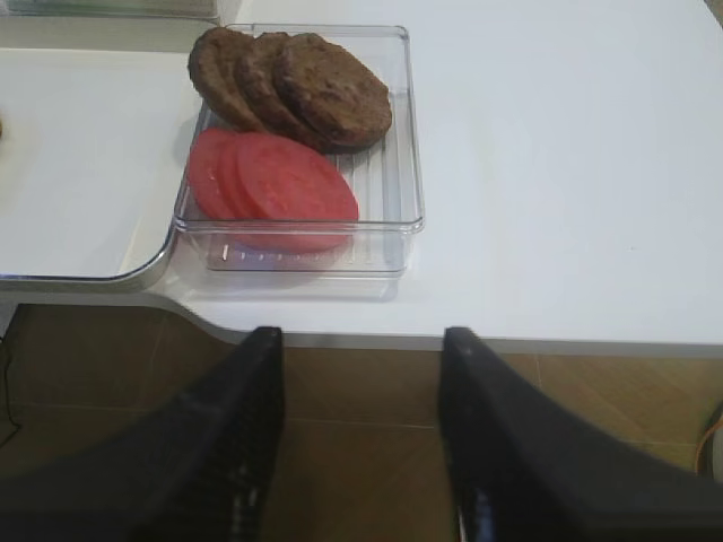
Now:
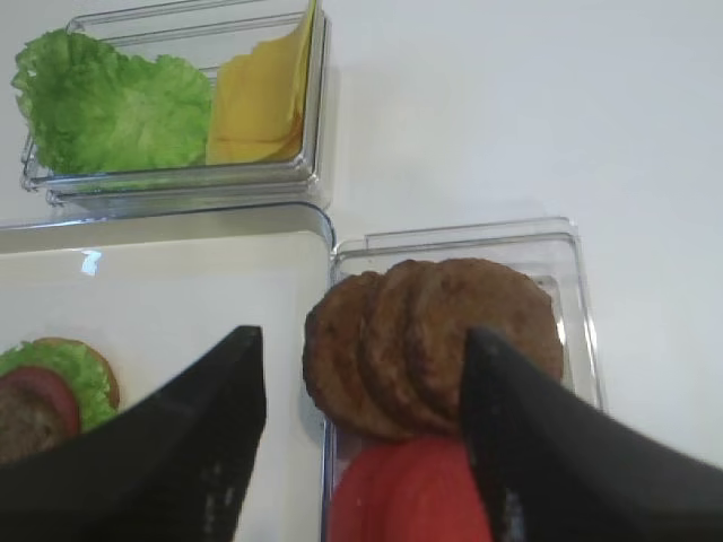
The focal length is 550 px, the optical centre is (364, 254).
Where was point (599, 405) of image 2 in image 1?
[413, 158]
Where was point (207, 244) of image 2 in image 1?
[110, 53]
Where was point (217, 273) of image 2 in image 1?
[115, 70]
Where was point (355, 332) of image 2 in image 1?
[235, 54]
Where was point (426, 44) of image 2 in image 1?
out of view
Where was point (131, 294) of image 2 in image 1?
[29, 75]
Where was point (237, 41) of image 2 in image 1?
out of view
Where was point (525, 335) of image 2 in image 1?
[364, 96]
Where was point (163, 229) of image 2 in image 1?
[73, 33]
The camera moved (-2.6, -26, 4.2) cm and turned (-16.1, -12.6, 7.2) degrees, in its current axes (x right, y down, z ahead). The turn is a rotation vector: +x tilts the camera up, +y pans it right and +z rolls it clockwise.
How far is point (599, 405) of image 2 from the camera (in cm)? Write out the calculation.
Same point in image 1: (413, 158)
Lens distortion: small
With the camera's turn undone = (413, 158) rotated by (16.1, 12.6, -7.2) degrees = (526, -38)
Parallax in y = -38 - 405 = -443 px
Pixels from centre = -38 - 254 = -292 px
Depth = (focal length * move down - pixels from centre * move ahead) / parallax = (550 * (-26) - (-292) * 4.2) / (-443) = (-14300 - (-1226.4)) / (-443) = -13073.6 / (-443) = 29.5 cm
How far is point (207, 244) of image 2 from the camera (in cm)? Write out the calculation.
Same point in image 1: (110, 53)
Lens distortion: small
With the camera's turn undone = (110, 53) rotated by (16.1, 12.6, -7.2) degrees = (187, -90)
Parallax in y = -90 - 244 = -334 px
Pixels from centre = -90 - 254 = -344 px
Depth = (focal length * move down - pixels from centre * move ahead) / parallax = (550 * (-26) - (-344) * 4.2) / (-334) = (-14300 - (-1444.8)) / (-334) = -12855.2 / (-334) = 38.5 cm
